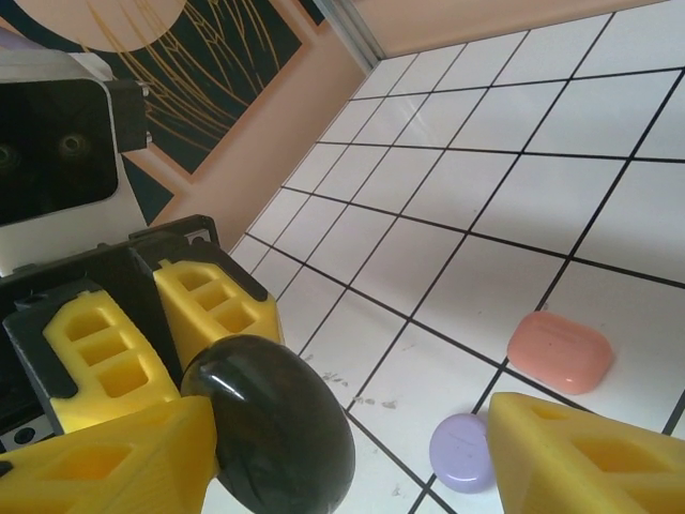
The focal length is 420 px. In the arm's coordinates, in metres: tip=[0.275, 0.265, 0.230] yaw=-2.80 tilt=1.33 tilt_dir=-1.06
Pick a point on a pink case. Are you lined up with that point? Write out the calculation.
Pink case: at (559, 349)
Where the gripper would land, going straight down: (351, 417)
Offset right in the picture ≈ 0.030 m
Offset up in the picture ≈ 0.114 m
Picture right, in the arm's axes = (cos(yaw), sin(yaw)) = (cos(-2.80), sin(-2.80)) = (-0.942, -0.335)
Picture up, in the arm's axes = (-sin(yaw), cos(yaw)) = (0.335, -0.942)
Move = offset right × picture right + offset up × picture up = 0.030 × (-0.942, -0.335) + 0.114 × (0.335, -0.942) = (0.010, -0.117) m
Goal = tip + move = (0.275, 0.265) + (0.010, -0.117) = (0.285, 0.148) m
Distance to move = √(0.010² + (-0.117)²) = 0.117 m
Lined up (within 0.02 m)? 0.117 ≥ 0.02, so no
